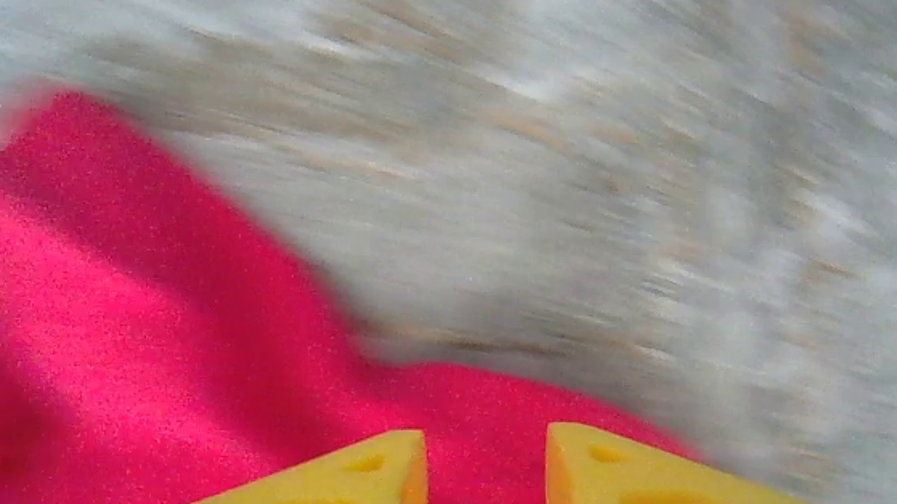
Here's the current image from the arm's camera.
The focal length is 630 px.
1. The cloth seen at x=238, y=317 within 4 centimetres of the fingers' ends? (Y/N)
N
